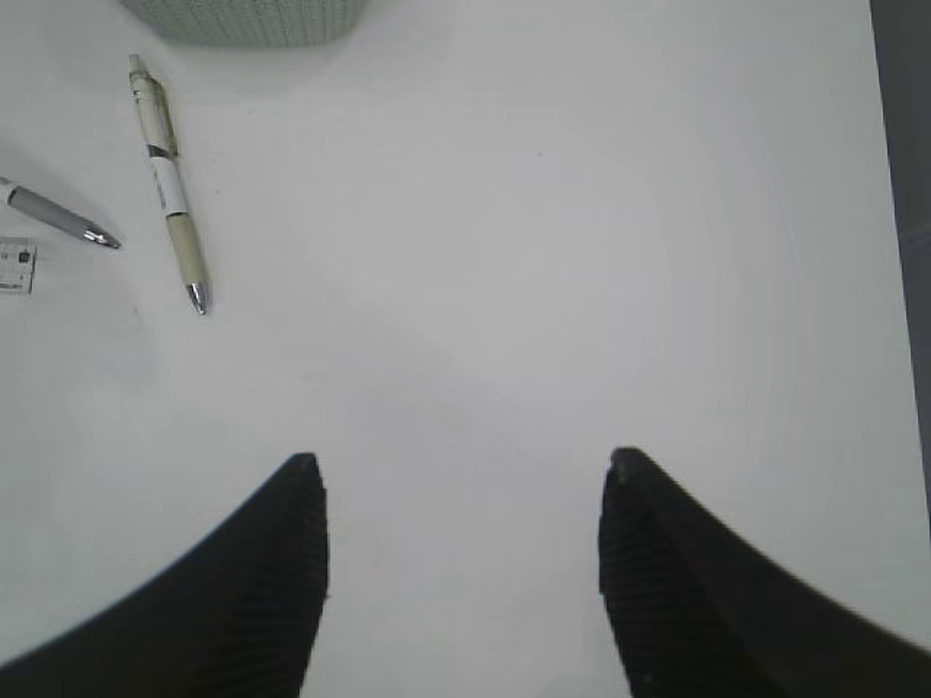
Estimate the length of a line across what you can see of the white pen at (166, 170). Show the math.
Actual size ~ 14.9 cm
Edge pixels: (140, 58), (201, 313)
Size in the image = sqrt((201 - 140)**2 + (313 - 58)**2) = 262 px
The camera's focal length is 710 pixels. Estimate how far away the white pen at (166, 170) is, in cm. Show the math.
Distance = focal length * actual size / size in the image = 710 * 14.9 / 262 = 40.4 cm
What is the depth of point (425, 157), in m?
0.417
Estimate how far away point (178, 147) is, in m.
0.400
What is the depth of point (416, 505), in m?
0.390
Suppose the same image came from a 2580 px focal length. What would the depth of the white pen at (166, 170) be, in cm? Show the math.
Distance = focal length * actual size / size in the image = 2580 * 14.9 / 262 = 146.7 cm
